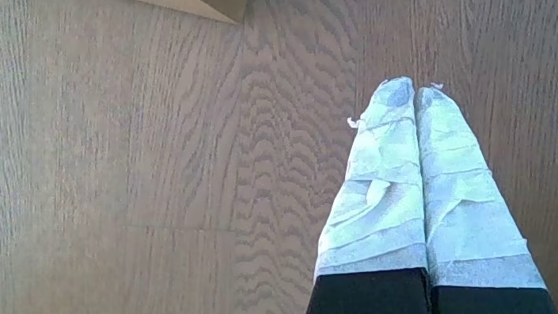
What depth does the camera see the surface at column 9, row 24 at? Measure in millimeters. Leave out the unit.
644

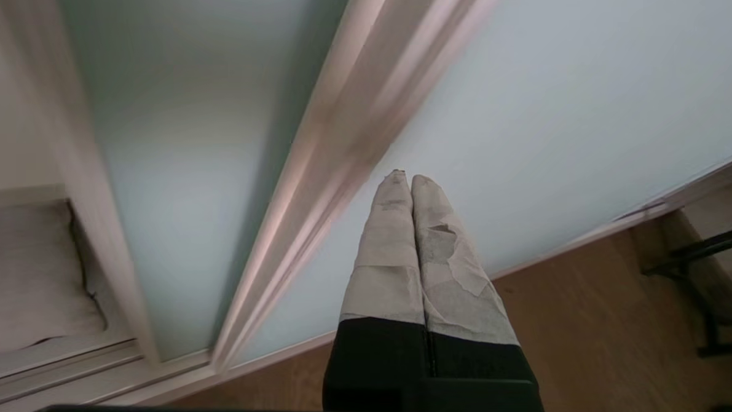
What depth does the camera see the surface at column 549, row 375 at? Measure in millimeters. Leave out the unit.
978

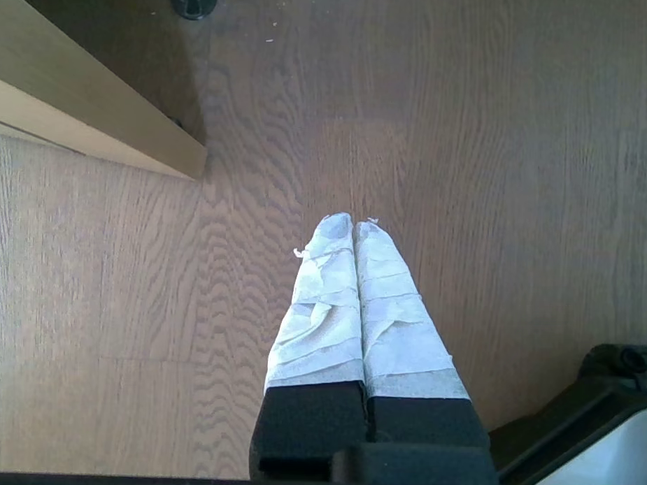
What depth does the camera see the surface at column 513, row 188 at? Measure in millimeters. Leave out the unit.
601

